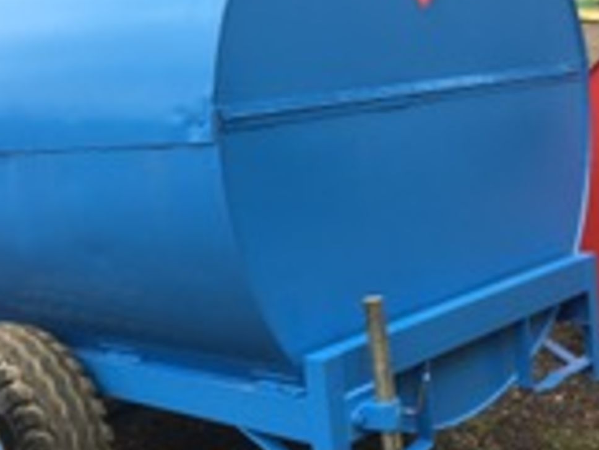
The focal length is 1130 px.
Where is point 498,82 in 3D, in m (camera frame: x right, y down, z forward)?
(0.67, -0.48, 3.82)

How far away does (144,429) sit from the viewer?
4.78 metres

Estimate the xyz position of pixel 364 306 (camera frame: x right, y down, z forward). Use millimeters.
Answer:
(173, 216, 3012)

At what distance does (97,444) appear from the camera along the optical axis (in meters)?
3.40

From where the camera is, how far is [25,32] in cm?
353

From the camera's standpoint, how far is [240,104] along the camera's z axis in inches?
116

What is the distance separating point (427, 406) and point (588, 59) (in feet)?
5.60

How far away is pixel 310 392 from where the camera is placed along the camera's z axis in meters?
3.06

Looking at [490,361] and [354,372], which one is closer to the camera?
[354,372]

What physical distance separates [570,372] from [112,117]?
2.02m

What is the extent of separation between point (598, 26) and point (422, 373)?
82.9 ft

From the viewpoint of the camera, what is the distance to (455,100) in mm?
3630

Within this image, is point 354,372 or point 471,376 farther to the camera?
point 471,376

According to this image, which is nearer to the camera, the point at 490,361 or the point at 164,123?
the point at 164,123

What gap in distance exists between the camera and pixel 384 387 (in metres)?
3.04

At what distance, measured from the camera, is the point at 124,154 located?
3.13 m

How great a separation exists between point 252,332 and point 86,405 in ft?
2.23

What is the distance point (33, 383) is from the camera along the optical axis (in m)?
3.41

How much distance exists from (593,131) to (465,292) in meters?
1.40

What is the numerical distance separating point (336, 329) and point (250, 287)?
380 millimetres

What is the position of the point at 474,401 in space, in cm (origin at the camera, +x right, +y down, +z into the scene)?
(58, 59, 380)
